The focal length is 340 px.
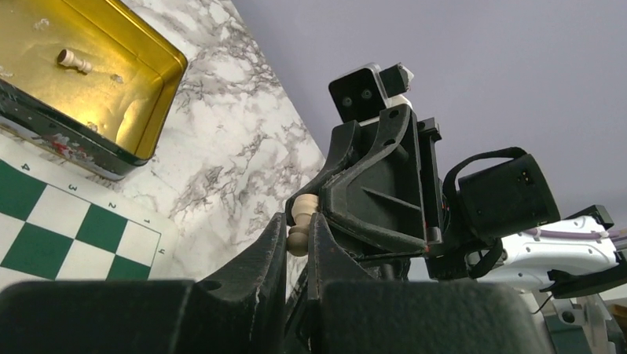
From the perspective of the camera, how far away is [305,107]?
759 millimetres

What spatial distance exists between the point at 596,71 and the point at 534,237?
1.340ft

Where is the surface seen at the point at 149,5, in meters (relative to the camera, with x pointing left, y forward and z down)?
(0.231, 0.477, -0.242)

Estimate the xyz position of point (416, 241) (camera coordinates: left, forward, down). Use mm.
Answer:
(-58, 190, 36)

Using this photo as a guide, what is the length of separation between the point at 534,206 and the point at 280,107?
1.677 ft

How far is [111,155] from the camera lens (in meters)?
0.308

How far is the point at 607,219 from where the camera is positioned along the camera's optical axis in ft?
1.360

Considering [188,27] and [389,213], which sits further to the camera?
[188,27]

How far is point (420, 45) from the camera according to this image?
0.639m

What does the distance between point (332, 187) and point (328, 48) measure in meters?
0.596

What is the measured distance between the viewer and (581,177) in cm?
66.1

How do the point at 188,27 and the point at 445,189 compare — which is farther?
the point at 188,27

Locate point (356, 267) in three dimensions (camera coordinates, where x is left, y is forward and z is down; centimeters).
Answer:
(-1.1, 8.6, 2.3)

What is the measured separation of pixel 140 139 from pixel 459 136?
584 mm

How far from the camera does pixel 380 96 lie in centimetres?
27.2

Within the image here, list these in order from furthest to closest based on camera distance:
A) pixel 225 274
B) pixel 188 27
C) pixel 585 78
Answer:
pixel 585 78, pixel 188 27, pixel 225 274

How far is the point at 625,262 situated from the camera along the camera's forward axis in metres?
0.387

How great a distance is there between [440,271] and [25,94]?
1.238 ft

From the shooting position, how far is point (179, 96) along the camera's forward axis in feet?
1.514

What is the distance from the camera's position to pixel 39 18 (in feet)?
1.105

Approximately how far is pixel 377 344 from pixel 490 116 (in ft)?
2.383

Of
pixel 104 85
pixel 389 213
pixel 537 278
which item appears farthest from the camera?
pixel 537 278

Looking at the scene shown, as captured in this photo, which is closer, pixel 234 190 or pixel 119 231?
pixel 119 231
